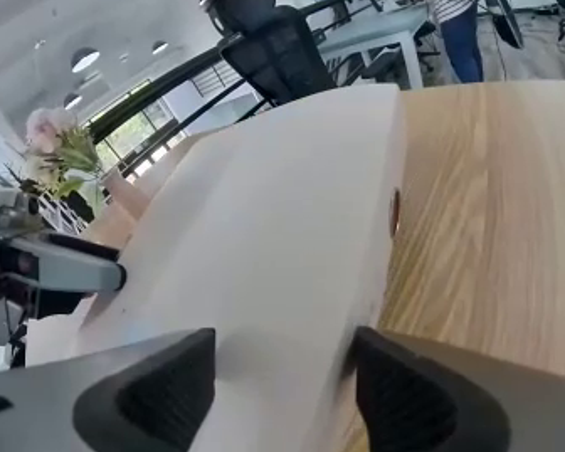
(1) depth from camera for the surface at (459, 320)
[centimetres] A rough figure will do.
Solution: 14 cm.
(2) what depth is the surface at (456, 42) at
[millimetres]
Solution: 1128 mm.
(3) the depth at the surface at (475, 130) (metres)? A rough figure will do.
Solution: 0.25 m.
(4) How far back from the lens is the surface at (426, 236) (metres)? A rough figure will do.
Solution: 0.20 m.
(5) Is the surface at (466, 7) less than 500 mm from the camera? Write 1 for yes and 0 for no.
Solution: 0
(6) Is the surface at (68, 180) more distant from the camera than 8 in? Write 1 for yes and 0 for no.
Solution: 1
